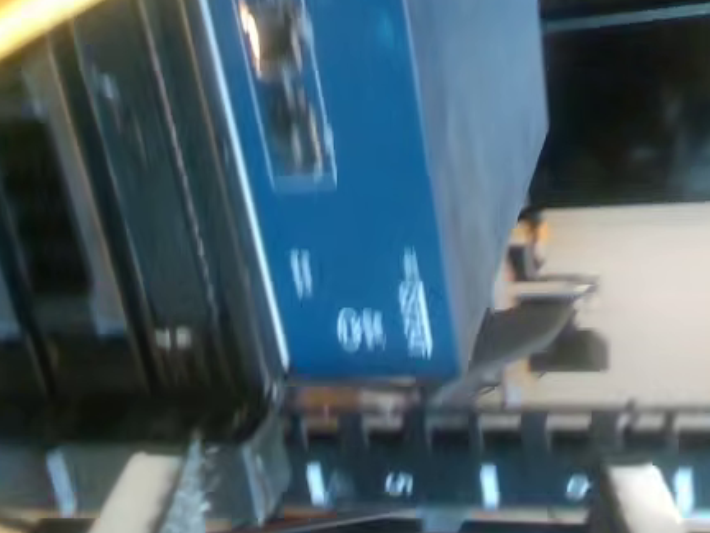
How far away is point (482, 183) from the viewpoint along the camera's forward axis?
280 mm

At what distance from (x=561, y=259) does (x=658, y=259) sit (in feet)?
0.89

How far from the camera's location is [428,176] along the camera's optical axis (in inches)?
8.73

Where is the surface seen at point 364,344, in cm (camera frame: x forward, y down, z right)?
(24.3, 1.9, 0.2)

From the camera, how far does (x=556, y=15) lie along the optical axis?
0.86 m

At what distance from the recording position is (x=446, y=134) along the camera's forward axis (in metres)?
0.24

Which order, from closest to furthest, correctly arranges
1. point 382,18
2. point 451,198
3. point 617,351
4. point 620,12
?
point 382,18 → point 451,198 → point 620,12 → point 617,351

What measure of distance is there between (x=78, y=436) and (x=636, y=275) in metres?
2.64

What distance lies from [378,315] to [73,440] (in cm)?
8.1

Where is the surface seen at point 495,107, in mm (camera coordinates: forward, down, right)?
(305, -49, 43)

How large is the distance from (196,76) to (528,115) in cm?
18.3

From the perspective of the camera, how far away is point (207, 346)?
24.5cm

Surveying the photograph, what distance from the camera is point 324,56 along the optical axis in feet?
0.71

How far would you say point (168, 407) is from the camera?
252mm

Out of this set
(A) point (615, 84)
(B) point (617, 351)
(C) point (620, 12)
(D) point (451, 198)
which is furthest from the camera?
(B) point (617, 351)

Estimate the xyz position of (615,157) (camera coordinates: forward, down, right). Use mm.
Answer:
(2603, -287, 684)

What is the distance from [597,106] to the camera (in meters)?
2.56

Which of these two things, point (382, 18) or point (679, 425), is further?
point (679, 425)

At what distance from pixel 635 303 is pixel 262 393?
2669 millimetres

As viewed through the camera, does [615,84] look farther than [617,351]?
No

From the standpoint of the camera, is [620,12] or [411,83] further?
[620,12]

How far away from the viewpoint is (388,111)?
0.22 meters

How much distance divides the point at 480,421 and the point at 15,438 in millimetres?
116
